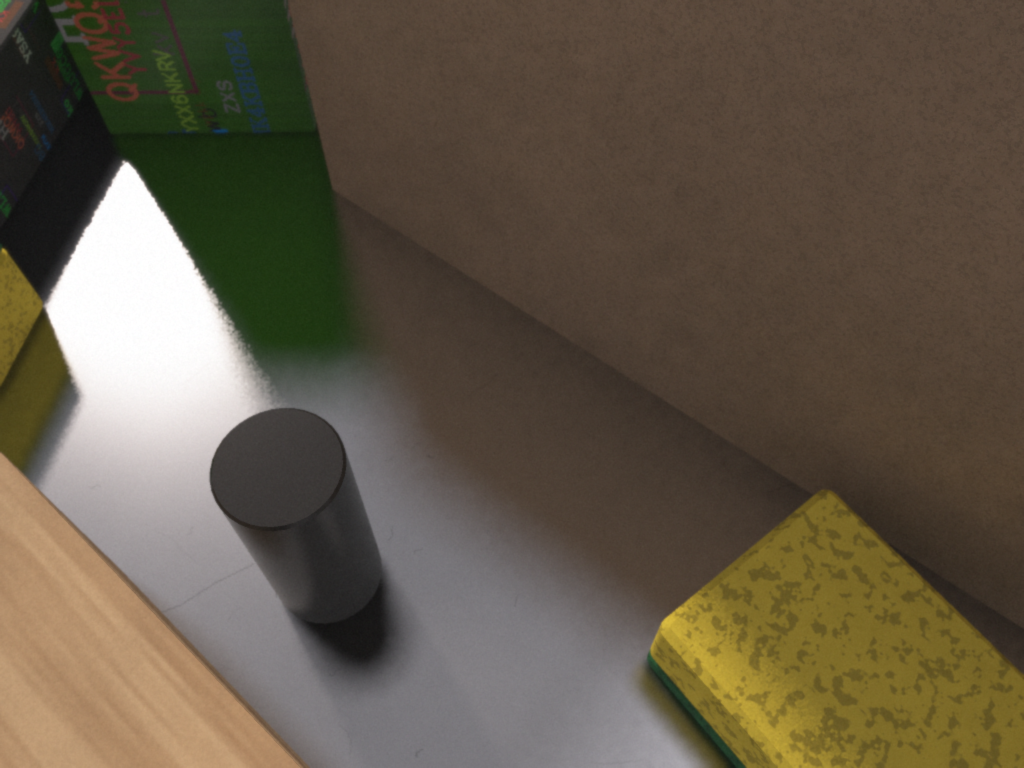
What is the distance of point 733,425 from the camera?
0.275m

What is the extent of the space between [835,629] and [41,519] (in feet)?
0.567

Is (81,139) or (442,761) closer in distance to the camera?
(442,761)

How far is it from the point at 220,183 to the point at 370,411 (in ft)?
0.348

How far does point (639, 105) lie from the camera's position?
208 millimetres

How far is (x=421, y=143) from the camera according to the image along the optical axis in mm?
275

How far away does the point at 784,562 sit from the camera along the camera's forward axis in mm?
234

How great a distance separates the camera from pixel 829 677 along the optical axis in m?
0.220

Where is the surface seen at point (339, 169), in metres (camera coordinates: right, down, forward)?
(-0.056, -0.070, 0.318)

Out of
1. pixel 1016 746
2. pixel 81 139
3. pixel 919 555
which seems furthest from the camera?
pixel 81 139

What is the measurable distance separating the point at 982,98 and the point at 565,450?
15.3 cm

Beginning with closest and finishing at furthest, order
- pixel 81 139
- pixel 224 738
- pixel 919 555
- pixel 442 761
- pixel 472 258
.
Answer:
pixel 224 738 < pixel 442 761 < pixel 919 555 < pixel 472 258 < pixel 81 139

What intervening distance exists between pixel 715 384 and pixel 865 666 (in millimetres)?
82

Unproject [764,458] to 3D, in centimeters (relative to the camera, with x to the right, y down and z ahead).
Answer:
(7.2, 2.1, 27.7)

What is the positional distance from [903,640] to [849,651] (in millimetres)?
13

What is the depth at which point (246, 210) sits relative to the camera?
0.327m

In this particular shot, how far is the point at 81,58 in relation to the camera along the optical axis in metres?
0.315

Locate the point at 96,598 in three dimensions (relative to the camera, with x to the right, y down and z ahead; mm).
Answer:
(-77, 40, 181)

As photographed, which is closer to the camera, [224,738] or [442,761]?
[224,738]

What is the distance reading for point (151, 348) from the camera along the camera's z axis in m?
0.300

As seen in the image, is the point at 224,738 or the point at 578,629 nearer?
the point at 224,738

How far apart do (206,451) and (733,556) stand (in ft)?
0.499

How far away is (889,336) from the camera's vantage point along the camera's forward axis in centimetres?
20.9
